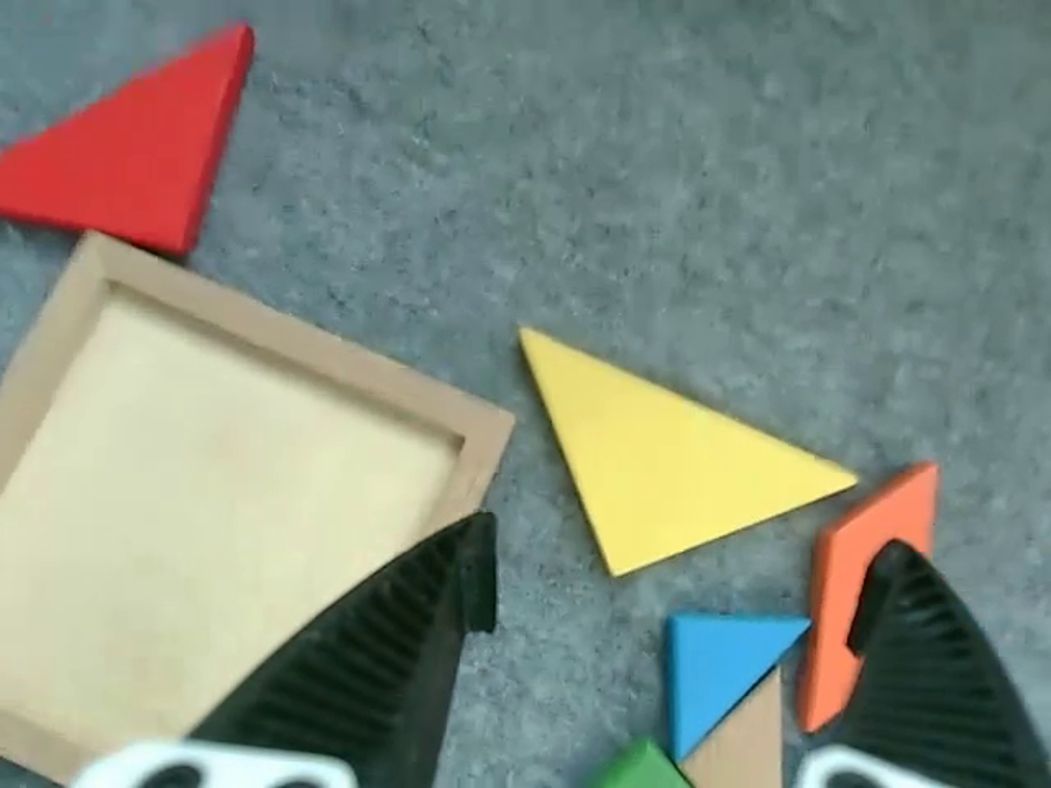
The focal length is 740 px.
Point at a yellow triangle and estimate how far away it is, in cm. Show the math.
Pixel: (657, 452)
Edge pixels: (613, 574), (690, 401)
Span in pixels = √((690 - 613)² + (574 - 401)²) = 189 px
True span ≈ 4.8 cm
Depth = focal length × true span / span in pixels = 740 × 4.8 / 189 = 18.8 cm
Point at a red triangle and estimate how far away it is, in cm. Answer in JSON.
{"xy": [140, 148], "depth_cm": 19.4}
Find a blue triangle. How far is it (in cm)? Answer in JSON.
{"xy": [710, 665], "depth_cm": 17.8}
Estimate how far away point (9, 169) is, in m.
0.192
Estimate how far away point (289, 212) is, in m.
0.203
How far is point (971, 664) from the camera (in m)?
0.089
